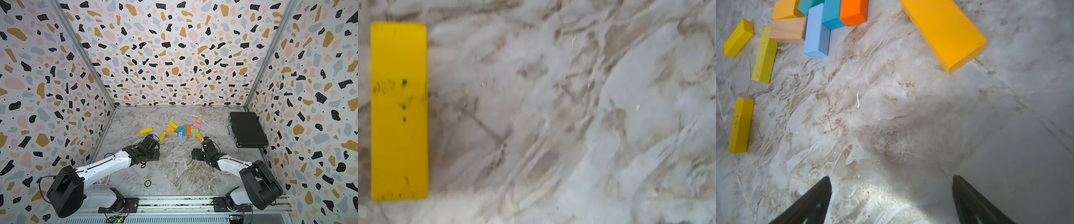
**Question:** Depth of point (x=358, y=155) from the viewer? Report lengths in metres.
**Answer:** 0.132 metres

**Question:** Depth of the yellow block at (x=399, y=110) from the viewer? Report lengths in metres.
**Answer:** 0.128 metres

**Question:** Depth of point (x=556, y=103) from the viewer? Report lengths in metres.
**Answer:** 0.177 metres

